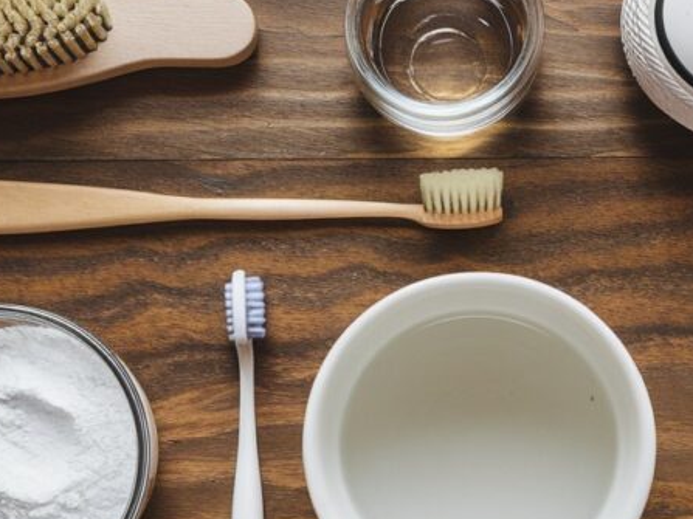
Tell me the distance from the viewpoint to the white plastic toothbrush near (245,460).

about 56.8 centimeters

